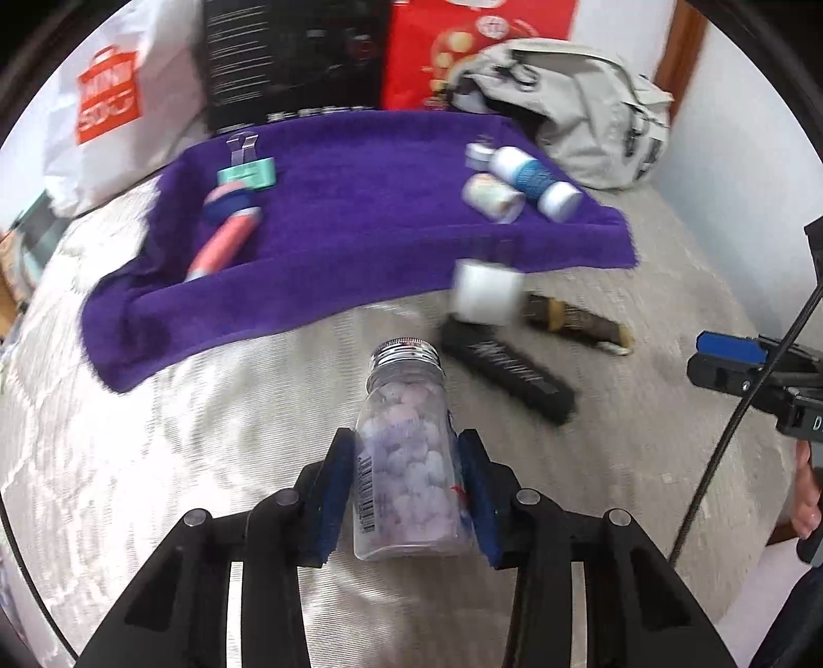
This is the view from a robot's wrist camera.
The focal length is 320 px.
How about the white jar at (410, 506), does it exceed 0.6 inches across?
yes
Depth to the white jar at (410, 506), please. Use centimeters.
8.4 centimeters
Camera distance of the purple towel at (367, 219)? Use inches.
7.8 inches
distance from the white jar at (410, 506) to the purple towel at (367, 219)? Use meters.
0.179 meters
